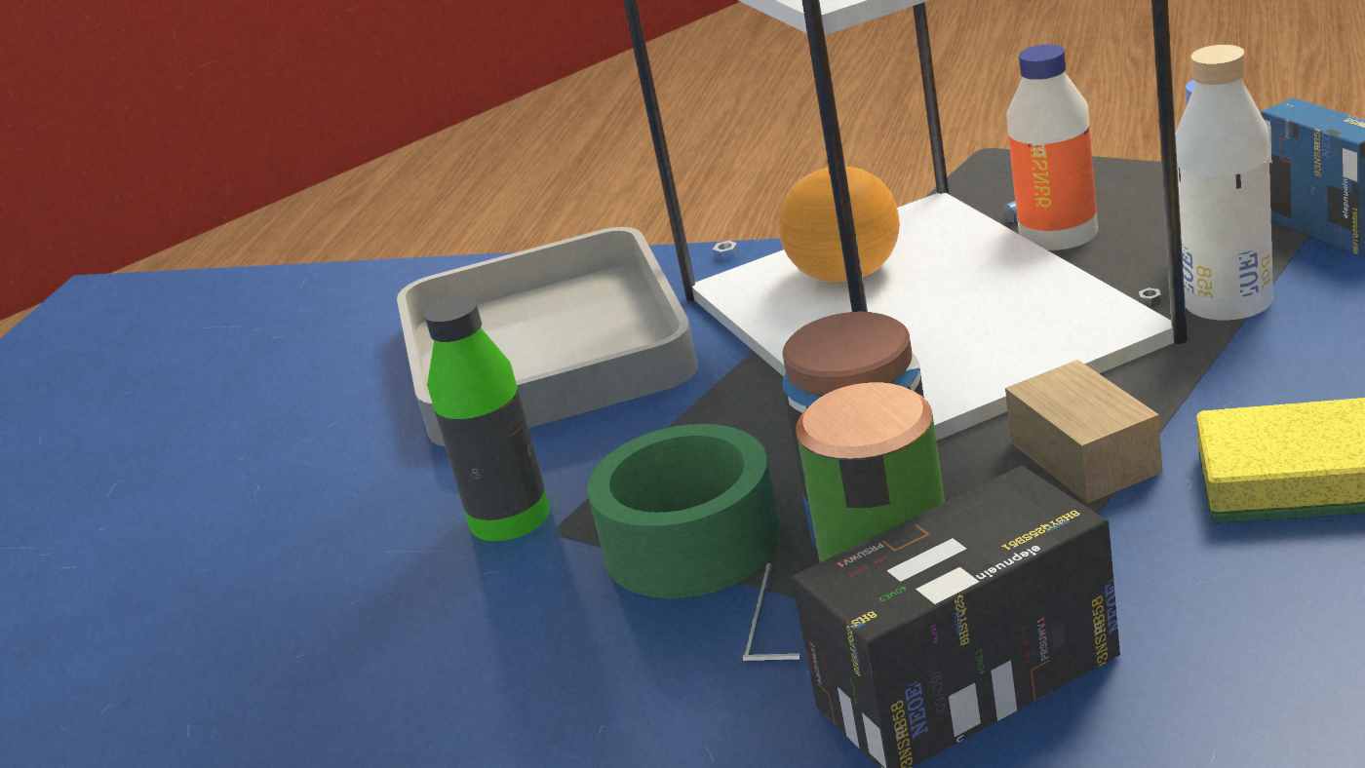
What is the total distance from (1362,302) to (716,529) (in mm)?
447

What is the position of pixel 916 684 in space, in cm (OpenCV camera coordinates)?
(10.4, 13.4, 79.3)

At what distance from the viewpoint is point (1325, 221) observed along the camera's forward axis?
1157 millimetres

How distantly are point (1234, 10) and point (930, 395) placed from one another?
3376 mm

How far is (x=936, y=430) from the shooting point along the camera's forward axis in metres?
1.043

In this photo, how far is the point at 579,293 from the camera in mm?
1306

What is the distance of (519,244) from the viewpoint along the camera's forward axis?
373.8 centimetres

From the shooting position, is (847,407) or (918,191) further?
(918,191)

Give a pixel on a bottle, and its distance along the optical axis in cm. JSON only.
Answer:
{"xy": [1051, 153], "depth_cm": 119.2}

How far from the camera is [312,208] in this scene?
414.6cm

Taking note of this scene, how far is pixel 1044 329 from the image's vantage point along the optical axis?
111.3 centimetres

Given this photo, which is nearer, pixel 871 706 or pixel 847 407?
pixel 871 706

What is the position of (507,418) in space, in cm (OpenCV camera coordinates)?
(-10.0, 2.0, 101.1)

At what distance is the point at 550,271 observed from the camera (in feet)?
4.344

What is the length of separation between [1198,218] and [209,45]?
3314mm

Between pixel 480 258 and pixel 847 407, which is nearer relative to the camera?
pixel 847 407

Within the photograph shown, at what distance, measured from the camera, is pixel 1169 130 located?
1.021 metres

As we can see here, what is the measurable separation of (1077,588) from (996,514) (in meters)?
0.050
